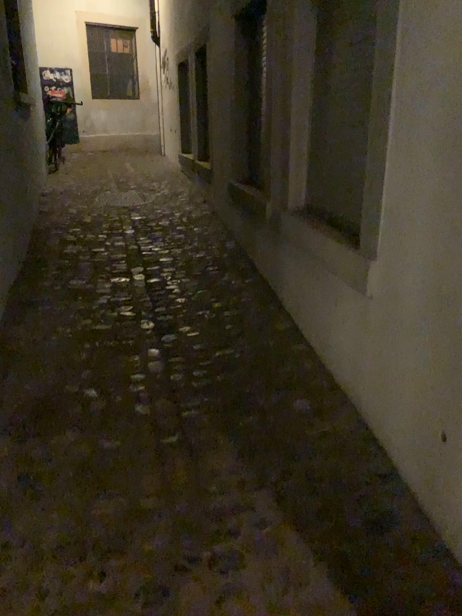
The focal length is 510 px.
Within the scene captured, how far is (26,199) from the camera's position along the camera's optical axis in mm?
3807

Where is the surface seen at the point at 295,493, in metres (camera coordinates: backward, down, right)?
(-1.69, 0.64, 0.22)

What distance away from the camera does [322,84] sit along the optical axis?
8.00 ft

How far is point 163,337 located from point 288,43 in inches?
66.1

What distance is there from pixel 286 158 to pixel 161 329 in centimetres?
120

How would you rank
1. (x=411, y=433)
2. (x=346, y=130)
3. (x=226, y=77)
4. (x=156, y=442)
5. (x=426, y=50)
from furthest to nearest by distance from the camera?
(x=226, y=77) > (x=346, y=130) > (x=156, y=442) > (x=411, y=433) > (x=426, y=50)

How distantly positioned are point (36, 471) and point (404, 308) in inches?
53.5

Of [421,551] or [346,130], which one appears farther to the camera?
[346,130]

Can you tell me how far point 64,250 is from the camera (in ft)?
13.1

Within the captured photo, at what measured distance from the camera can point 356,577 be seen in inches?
55.4

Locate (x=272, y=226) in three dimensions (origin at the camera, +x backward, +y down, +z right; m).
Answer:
(-3.20, -0.47, 0.26)

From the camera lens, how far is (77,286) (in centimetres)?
331

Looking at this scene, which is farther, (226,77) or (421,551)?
(226,77)

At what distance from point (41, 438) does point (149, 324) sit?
102 cm

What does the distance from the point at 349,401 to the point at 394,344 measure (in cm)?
49

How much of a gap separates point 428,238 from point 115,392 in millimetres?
1453

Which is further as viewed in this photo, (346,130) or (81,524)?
(346,130)

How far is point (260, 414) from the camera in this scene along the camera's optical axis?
6.86ft

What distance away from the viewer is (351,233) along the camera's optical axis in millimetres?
2217

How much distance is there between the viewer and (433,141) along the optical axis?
1401 mm

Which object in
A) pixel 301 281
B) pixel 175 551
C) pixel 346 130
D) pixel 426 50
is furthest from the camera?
pixel 301 281

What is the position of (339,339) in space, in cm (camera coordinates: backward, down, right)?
(-222, 17, 48)

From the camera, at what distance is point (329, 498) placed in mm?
1669
